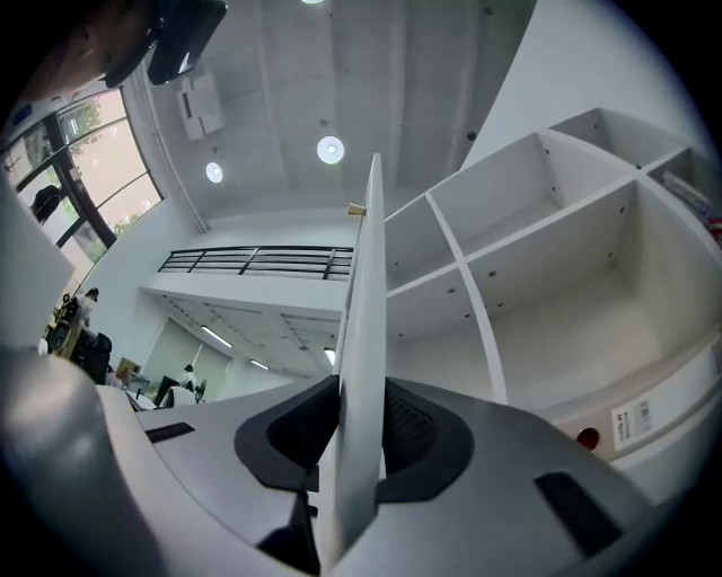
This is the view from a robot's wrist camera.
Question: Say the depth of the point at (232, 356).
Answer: 514.6 cm

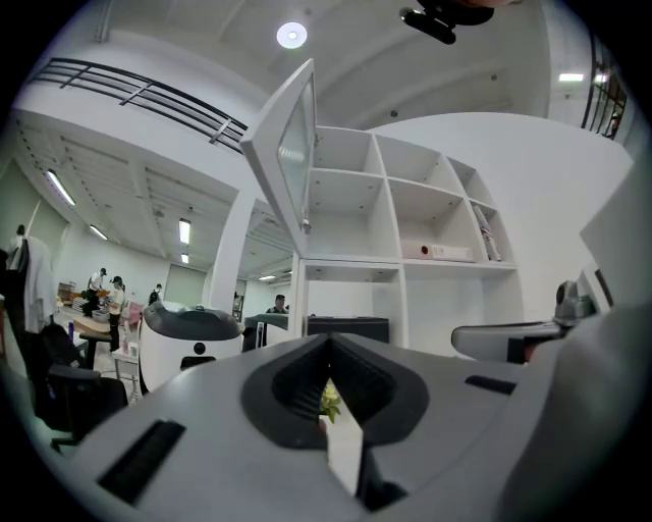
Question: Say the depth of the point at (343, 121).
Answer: 340.4 cm

